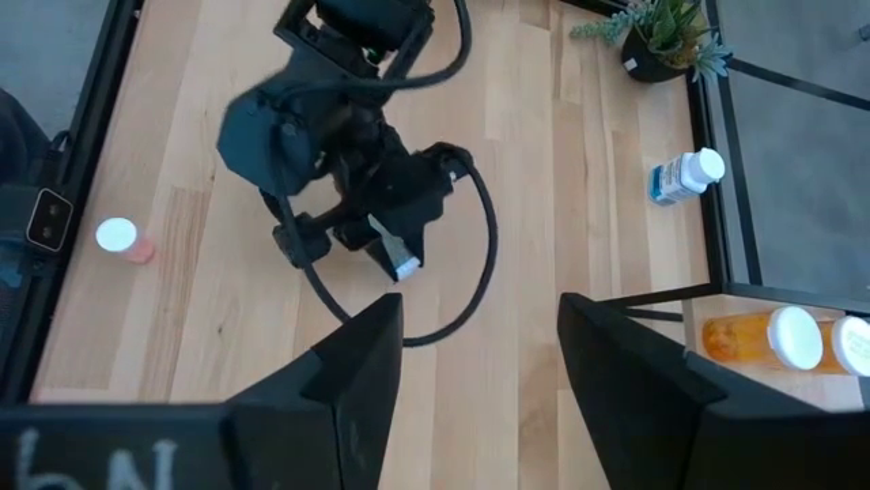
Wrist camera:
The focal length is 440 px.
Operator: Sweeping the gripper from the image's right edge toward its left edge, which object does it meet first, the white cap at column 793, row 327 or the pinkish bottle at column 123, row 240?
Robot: The white cap.
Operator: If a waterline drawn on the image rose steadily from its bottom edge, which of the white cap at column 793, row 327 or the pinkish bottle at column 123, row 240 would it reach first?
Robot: The white cap.
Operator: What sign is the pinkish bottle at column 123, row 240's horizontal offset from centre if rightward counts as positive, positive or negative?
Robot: Negative.
